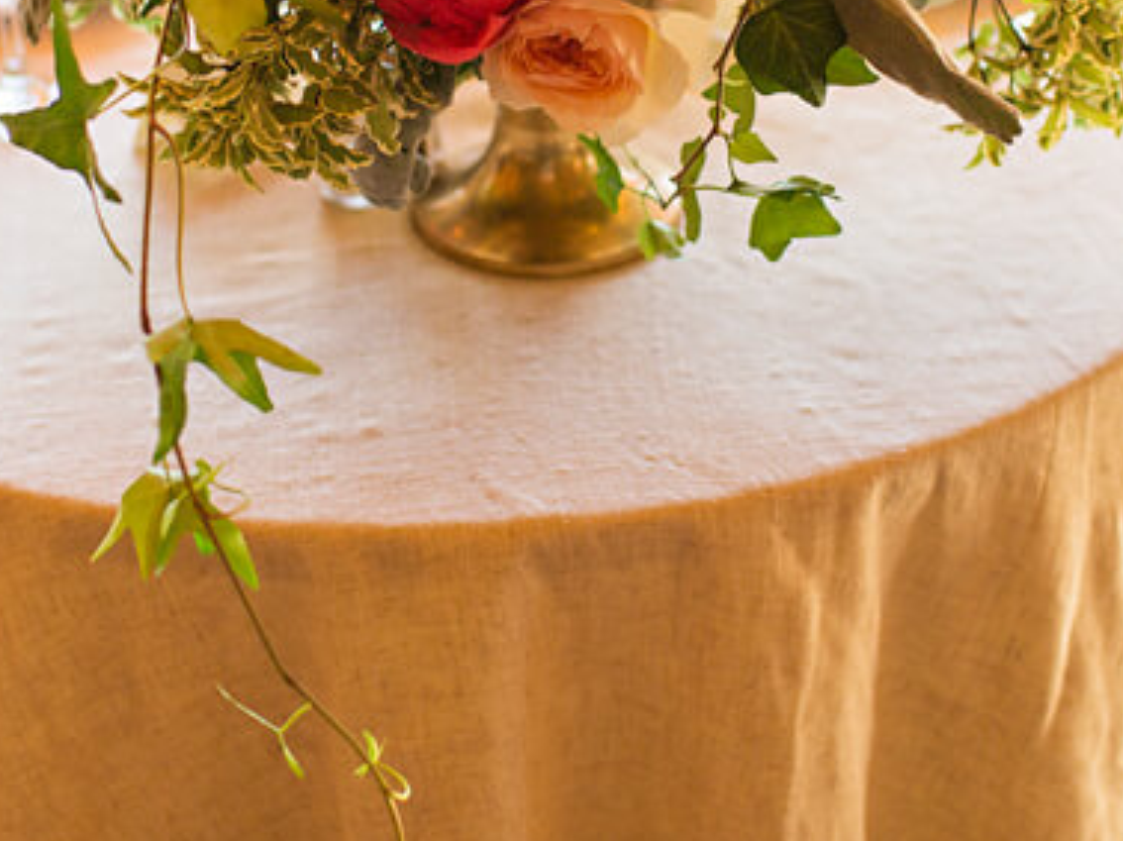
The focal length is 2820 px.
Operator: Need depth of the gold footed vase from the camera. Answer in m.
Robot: Approximately 1.51 meters
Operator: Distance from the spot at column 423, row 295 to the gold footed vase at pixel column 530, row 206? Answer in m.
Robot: Approximately 0.08 meters
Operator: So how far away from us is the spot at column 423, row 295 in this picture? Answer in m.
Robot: Approximately 1.49 meters
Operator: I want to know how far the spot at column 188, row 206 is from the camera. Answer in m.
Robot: Approximately 1.55 meters
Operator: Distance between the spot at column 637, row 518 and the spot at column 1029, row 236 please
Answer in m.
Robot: Approximately 0.30 meters
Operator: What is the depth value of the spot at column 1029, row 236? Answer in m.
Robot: Approximately 1.52 meters
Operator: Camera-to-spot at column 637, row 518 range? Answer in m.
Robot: Approximately 1.35 meters
